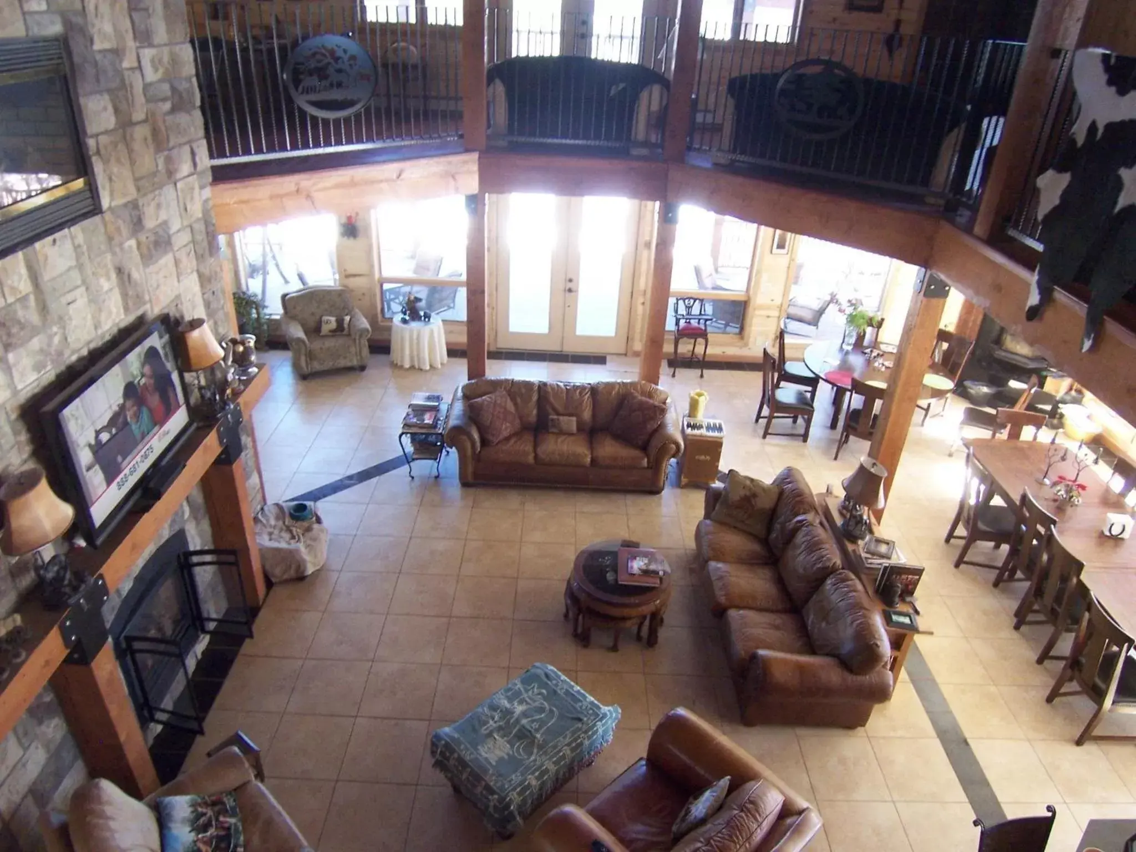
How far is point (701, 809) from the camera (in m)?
3.66
